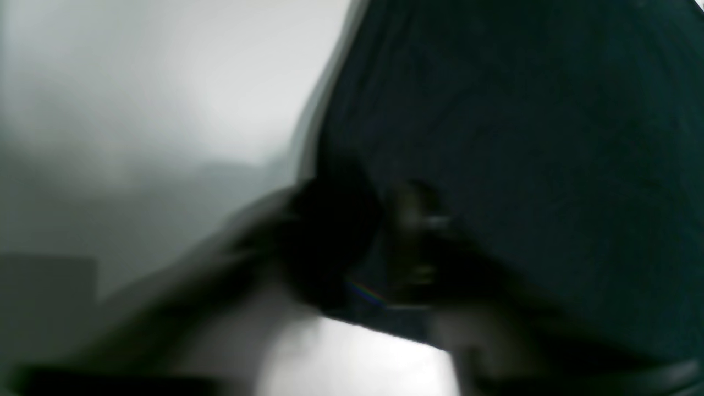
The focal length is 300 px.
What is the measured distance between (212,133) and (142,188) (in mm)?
29

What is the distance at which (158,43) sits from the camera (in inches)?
3.92

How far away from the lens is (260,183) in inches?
4.22

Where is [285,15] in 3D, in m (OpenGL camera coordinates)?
(-0.028, 0.071, -0.114)

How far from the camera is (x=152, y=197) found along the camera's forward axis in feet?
0.321

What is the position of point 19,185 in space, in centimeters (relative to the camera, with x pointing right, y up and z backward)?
(-10.1, 0.5, -8.7)

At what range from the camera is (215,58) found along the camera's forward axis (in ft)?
0.345

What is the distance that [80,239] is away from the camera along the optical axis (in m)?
0.092

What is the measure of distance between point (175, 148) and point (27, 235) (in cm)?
4.9

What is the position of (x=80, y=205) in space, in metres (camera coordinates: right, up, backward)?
(-0.086, -0.001, -0.092)

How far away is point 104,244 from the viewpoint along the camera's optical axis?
3.69 inches

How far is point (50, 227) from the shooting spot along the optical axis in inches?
3.53

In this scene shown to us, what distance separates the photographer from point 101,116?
9.3 centimetres

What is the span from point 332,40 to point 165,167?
78 mm

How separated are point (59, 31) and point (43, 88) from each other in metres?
0.019

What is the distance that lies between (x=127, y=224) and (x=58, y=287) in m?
0.027

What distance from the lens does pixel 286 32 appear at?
4.45 inches
